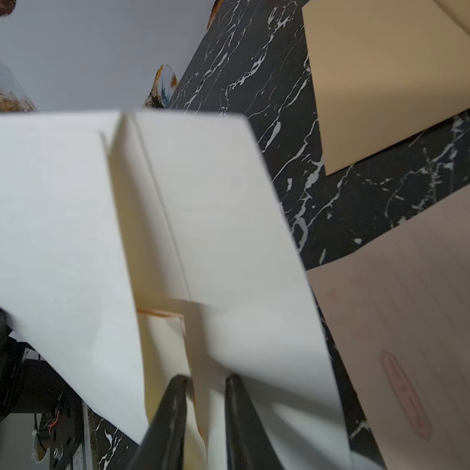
The estimated depth of the brown envelope near [401, 69] from the camera is 17.7 cm.
To grasp the white envelope near [88, 217], the jaws have to slide left.
Measured left/right from the fingertips, the brown envelope near [401, 69] sits 13.0 cm to the right.
In the wrist camera image, pointing straight at the white envelope near [88, 217] requires the gripper to move up.
